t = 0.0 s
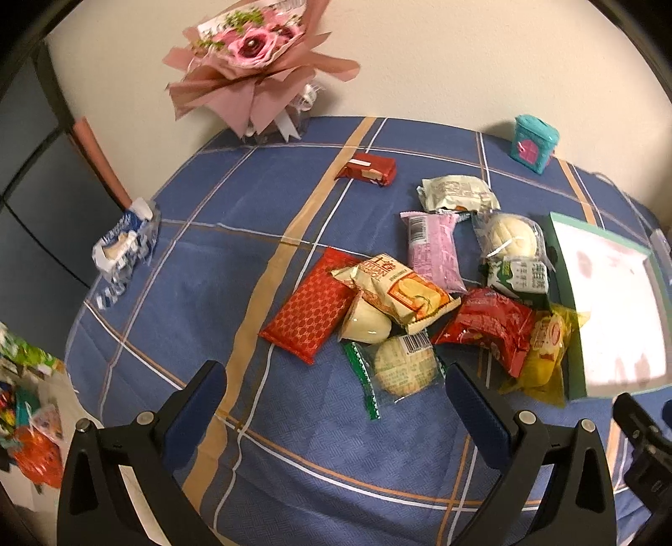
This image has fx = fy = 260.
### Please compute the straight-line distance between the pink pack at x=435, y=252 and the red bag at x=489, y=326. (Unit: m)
0.086

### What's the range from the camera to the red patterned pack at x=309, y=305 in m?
0.243

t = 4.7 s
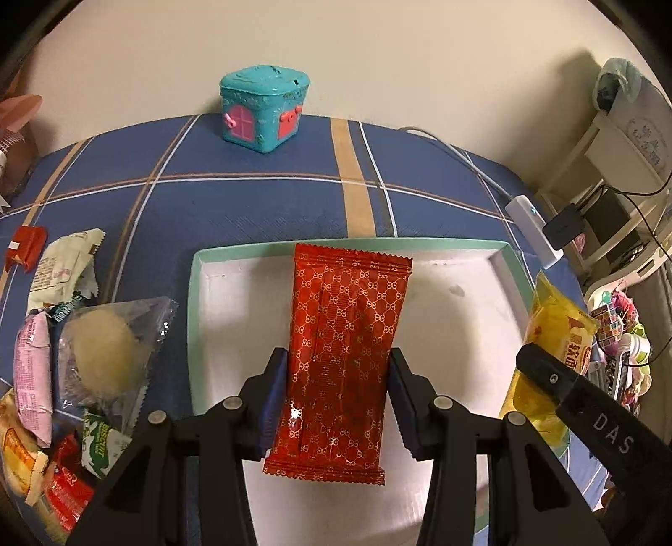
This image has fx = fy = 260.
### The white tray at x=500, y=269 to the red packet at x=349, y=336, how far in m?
0.224

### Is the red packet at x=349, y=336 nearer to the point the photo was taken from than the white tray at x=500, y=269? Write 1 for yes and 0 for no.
1

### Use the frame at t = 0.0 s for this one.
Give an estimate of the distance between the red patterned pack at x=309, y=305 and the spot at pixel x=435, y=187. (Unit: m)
0.199

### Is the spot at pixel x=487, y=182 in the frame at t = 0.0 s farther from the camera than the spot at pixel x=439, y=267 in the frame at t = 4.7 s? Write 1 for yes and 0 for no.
1

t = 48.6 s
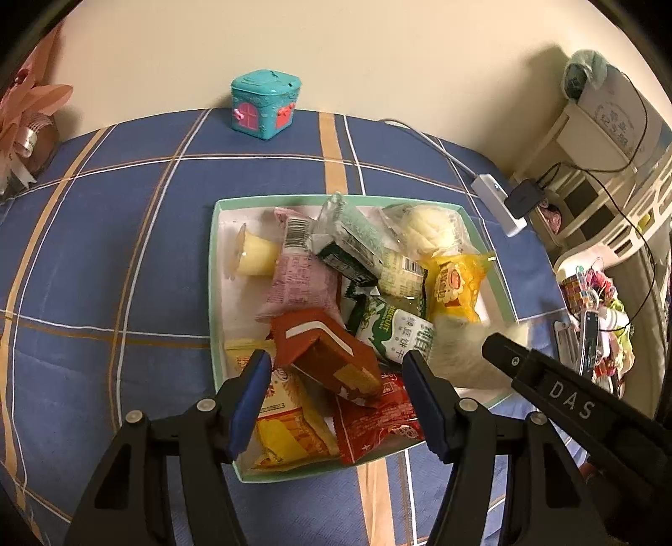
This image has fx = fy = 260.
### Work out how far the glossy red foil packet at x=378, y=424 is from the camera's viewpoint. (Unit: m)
0.147

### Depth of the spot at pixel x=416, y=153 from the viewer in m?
0.381

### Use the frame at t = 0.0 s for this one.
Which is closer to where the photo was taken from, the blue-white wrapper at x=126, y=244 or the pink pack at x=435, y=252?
pink pack

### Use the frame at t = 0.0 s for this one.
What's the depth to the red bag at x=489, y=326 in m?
0.172

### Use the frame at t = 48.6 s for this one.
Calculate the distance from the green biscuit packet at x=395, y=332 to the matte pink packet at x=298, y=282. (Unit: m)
0.080

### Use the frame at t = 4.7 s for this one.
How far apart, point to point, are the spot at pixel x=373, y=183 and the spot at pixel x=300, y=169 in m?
0.078

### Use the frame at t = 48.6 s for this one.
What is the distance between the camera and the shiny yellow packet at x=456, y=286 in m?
0.206

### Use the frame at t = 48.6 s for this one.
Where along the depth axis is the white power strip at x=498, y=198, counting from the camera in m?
0.349

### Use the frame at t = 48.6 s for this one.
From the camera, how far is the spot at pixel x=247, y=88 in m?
0.238

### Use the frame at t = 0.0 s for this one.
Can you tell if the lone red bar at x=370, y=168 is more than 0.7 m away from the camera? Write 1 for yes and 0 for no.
0

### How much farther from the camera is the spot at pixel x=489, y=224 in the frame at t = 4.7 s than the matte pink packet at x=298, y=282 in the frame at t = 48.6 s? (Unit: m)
0.112

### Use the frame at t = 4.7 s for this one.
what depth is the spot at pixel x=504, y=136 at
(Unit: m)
0.347

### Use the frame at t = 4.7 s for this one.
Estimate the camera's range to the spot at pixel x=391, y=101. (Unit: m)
0.304

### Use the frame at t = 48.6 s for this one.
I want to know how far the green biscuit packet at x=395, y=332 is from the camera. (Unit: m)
0.188

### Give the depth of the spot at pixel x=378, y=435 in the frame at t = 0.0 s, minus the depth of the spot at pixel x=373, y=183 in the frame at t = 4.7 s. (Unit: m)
-0.073

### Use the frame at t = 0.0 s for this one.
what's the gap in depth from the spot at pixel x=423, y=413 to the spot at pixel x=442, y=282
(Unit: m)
0.033

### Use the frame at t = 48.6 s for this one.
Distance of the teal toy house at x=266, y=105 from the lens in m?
0.258

